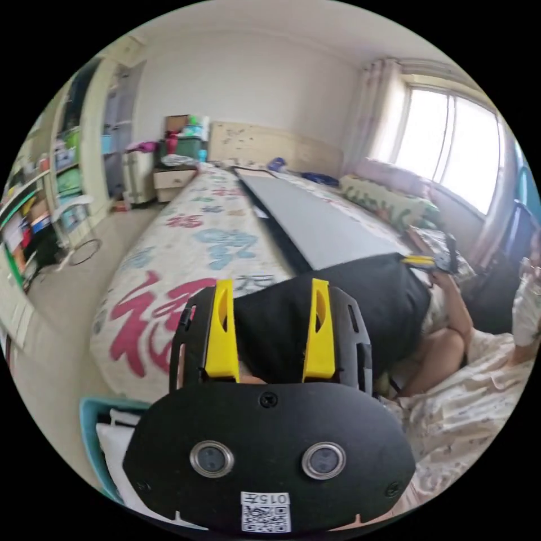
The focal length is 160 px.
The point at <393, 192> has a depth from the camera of 112.4 centimetres.
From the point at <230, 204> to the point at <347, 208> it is 100.9 centimetres.
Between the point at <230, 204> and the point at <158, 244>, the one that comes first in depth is the point at <158, 244>.
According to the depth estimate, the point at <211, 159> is 199.3 centimetres from the camera.
